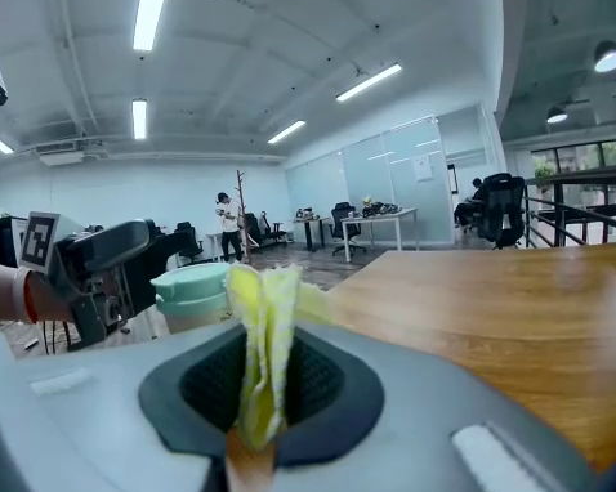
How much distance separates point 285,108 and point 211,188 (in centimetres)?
276.0

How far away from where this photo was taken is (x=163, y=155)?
3.29m

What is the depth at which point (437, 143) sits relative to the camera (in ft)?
10.29

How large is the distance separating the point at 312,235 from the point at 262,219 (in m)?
1.52

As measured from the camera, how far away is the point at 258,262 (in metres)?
4.08

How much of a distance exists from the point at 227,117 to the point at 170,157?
1808mm

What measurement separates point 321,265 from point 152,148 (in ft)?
14.87

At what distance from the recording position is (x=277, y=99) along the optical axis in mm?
3834

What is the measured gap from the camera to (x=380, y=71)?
7.384ft

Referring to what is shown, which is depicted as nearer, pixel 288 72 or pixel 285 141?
pixel 288 72

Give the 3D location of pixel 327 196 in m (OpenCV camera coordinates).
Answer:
(0.552, -1.302, 5.123)

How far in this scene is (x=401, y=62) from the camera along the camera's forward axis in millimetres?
2755

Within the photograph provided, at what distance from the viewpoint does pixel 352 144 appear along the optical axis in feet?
14.08

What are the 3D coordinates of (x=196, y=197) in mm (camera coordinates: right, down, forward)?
(-2786, -1196, 4280)

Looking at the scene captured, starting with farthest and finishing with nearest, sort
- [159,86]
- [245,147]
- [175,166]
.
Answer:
[245,147]
[175,166]
[159,86]

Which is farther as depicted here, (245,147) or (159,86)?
(245,147)

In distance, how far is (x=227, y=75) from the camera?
258.8 centimetres

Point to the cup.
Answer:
(193, 286)

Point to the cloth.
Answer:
(264,330)
